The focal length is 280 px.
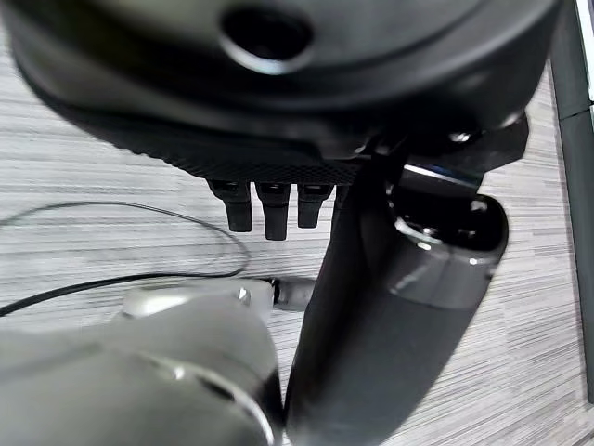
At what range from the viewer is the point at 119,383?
13.9 centimetres

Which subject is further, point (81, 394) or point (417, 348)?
point (81, 394)

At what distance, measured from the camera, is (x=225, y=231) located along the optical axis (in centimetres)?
61.9

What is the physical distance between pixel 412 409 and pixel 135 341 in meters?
0.165

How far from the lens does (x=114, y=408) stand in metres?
0.126

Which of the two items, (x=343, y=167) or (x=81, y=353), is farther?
(x=81, y=353)

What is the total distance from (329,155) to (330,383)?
0.241ft

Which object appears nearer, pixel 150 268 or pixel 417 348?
pixel 417 348

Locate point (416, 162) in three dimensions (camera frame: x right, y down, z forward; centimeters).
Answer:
(2.4, -1.6, 6.5)

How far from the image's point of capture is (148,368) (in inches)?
5.79

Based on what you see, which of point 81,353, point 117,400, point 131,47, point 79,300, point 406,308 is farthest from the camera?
point 79,300

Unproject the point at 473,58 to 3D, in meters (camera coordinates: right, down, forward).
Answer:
(0.026, -0.027, 0.044)

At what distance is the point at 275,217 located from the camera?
7.50 inches

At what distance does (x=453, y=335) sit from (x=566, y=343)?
1480 mm

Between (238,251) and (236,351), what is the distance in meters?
0.451

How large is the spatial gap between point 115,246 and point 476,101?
64.7 cm

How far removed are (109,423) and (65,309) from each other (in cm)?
54.4

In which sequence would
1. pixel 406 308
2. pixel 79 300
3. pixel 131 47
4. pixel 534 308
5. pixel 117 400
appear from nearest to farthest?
pixel 131 47, pixel 406 308, pixel 117 400, pixel 79 300, pixel 534 308

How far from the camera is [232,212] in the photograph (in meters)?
0.156

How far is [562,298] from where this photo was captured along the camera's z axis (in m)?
1.104

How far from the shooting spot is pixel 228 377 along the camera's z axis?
14.6 centimetres

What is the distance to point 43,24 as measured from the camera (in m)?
0.042

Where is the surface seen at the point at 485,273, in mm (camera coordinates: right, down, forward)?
(38, 9, 62)
